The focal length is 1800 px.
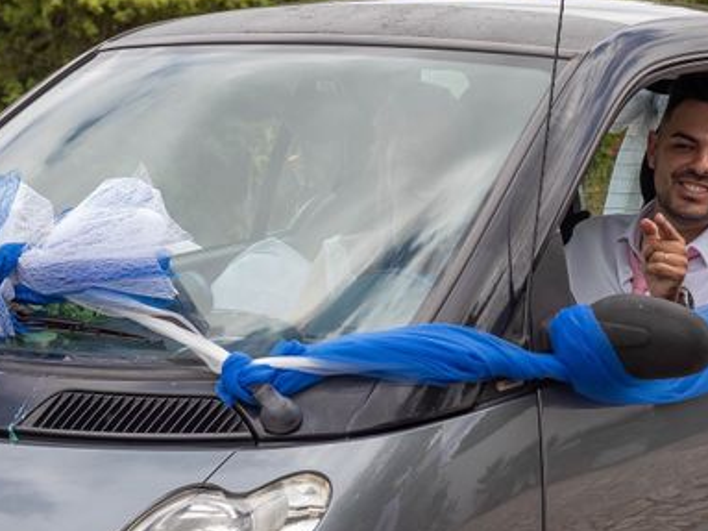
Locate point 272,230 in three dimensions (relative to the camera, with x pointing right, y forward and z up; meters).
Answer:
(-0.15, 3.28, 0.06)

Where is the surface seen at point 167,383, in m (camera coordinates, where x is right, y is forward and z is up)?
(-0.28, 2.72, -0.18)

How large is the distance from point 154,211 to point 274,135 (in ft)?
1.64

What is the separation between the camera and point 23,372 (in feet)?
9.23

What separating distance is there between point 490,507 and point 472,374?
0.65 feet

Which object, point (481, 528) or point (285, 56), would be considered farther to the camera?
point (285, 56)

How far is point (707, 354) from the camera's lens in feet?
9.18

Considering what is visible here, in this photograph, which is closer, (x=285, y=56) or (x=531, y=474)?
(x=531, y=474)

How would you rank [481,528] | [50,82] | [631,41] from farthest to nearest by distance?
[50,82] → [631,41] → [481,528]

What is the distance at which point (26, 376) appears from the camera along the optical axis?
9.17 feet

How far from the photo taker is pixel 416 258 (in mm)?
2926

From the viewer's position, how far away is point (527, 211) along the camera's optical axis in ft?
9.55

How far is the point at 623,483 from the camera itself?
2.91 m

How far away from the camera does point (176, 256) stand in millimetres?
3152

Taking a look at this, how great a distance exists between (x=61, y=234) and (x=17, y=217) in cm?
13

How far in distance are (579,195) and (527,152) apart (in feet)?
1.20

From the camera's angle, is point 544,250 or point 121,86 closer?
point 544,250

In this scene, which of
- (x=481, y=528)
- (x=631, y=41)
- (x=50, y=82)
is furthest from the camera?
(x=50, y=82)

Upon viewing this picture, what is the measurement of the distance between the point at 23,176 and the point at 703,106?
4.82ft

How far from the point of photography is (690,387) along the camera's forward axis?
3015mm

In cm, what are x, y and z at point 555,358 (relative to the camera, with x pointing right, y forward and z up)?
(31, 280, -14)

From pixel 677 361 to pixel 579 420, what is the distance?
0.18 meters

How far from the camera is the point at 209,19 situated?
3860mm
